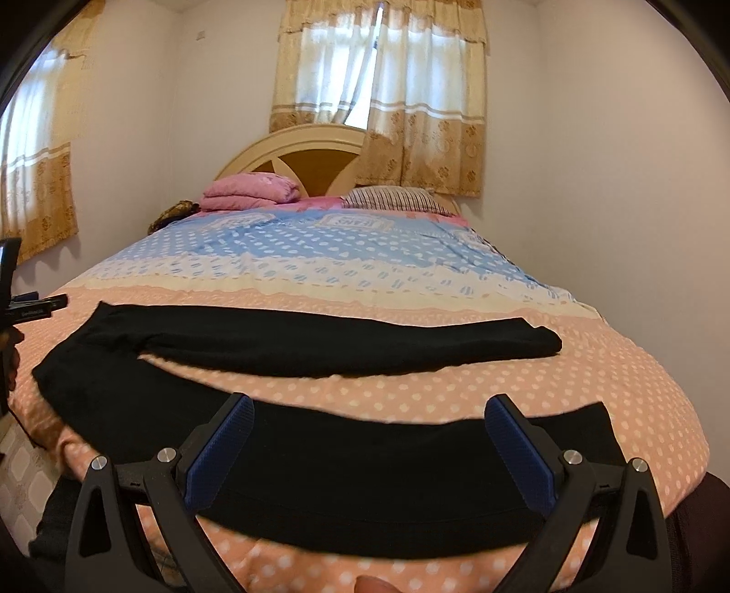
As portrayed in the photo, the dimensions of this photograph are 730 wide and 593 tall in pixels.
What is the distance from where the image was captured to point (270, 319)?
0.408m

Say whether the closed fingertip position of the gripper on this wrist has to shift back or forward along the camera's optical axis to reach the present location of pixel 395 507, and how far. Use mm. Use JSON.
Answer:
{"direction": "forward", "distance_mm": 39}

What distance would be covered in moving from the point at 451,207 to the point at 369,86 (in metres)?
1.038

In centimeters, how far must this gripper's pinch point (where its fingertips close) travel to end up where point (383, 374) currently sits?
17.6

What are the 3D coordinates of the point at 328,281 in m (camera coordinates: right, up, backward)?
(-0.081, 0.069, -0.572)

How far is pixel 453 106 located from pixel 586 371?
193.5cm

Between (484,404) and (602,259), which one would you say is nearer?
(484,404)

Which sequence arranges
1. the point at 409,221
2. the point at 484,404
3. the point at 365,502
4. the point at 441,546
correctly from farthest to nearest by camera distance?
the point at 409,221 → the point at 484,404 → the point at 365,502 → the point at 441,546

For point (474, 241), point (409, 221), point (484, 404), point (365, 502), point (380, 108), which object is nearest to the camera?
point (365, 502)

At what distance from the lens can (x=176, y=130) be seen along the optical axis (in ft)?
5.058

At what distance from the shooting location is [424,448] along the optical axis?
0.208 m

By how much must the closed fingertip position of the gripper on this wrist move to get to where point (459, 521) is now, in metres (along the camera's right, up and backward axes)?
(0.064, -0.110, -0.023)

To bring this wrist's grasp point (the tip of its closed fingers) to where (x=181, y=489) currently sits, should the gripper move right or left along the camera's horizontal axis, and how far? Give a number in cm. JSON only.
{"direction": "left", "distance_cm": 5.3}

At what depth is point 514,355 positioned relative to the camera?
12.28 inches

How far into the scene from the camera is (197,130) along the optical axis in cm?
157.1

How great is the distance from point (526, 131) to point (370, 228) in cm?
159.1

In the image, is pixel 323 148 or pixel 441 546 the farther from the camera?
pixel 323 148

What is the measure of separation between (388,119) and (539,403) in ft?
6.173

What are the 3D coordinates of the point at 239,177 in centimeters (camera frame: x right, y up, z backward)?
(-79.0, 84.7, -144.8)

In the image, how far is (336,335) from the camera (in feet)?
1.237

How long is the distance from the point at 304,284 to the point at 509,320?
0.388m

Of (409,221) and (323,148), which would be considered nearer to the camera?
(409,221)

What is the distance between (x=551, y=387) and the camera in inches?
9.90

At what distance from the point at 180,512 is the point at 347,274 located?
23.04 inches

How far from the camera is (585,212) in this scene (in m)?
1.182

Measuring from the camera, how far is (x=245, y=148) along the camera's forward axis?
1651 millimetres

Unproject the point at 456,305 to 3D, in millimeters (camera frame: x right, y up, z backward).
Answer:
(161, 17, -488)
